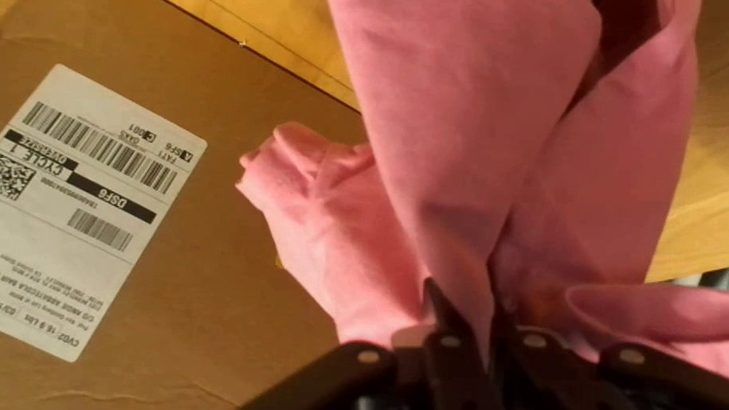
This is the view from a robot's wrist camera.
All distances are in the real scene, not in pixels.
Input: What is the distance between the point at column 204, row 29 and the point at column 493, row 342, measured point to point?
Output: Best guess: 34.0 centimetres.
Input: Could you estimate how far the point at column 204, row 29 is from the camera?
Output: 40.7 centimetres, roughly.
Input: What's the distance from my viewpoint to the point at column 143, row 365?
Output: Estimated at 31.3 centimetres.
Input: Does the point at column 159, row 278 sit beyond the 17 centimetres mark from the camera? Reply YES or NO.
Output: YES.
